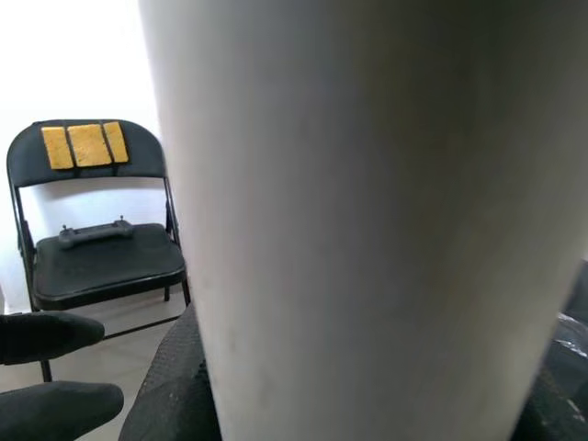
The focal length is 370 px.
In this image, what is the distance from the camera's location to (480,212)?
46 mm

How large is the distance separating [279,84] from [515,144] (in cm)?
2.9

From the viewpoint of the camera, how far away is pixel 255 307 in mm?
54

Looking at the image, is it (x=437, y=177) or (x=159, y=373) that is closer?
(x=437, y=177)

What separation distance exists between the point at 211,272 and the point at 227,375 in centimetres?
1.9

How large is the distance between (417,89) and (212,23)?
0.083 ft

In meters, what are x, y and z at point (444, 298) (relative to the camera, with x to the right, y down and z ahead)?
(0.020, 0.011, 0.049)

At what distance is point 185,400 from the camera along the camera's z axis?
0.062 metres

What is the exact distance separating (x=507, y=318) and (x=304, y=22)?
48 mm

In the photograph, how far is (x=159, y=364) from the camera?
69 mm

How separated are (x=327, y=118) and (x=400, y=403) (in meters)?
0.043

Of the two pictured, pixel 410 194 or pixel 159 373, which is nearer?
pixel 410 194

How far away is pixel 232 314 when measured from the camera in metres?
0.057

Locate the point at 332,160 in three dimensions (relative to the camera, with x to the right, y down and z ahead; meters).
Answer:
(0.005, -0.007, 0.045)

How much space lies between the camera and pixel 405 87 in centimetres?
4.1

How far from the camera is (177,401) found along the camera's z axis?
2.43 inches

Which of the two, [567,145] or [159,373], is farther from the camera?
[159,373]

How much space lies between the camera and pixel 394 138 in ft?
0.140

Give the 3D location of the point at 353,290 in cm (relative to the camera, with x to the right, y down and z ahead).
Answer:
(0.8, 1.0, 4.9)

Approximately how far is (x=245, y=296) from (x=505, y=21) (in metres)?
0.046

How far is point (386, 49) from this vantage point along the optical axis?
4.1 cm
